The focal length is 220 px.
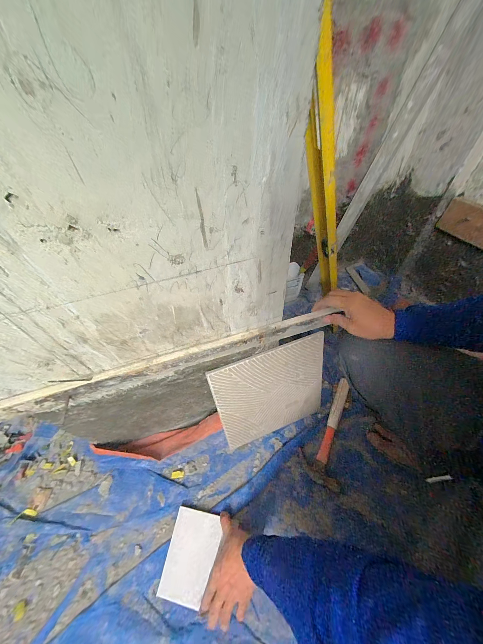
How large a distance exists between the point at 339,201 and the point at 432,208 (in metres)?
0.34

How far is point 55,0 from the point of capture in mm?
138

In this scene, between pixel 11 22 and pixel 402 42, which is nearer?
pixel 11 22

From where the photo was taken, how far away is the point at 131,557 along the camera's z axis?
50.9 centimetres

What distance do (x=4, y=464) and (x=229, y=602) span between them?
0.69m

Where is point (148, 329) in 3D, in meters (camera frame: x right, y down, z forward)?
(-0.147, 0.011, 0.355)

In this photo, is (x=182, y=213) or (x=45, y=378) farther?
(x=45, y=378)

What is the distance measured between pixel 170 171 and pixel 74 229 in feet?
0.37

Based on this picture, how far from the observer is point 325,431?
0.65 metres

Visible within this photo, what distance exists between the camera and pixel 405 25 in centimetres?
56.0

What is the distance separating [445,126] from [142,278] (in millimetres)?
1080

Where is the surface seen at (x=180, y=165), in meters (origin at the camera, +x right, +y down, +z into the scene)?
(-0.059, -0.152, 0.218)

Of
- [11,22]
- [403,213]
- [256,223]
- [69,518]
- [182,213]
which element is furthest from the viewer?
[403,213]

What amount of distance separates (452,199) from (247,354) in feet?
3.05

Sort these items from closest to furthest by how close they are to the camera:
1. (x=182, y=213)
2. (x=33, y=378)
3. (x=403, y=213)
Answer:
(x=182, y=213)
(x=33, y=378)
(x=403, y=213)

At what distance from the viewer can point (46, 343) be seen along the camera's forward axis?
31.2 cm

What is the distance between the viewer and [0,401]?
35.1 cm

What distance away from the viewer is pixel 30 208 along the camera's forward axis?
203 mm

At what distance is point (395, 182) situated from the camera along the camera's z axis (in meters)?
0.88

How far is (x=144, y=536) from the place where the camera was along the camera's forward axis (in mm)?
532

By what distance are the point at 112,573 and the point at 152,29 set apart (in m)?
0.86

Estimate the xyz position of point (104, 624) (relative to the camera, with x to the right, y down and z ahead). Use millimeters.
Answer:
(-273, 604, 447)

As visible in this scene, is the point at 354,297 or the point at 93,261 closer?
the point at 93,261
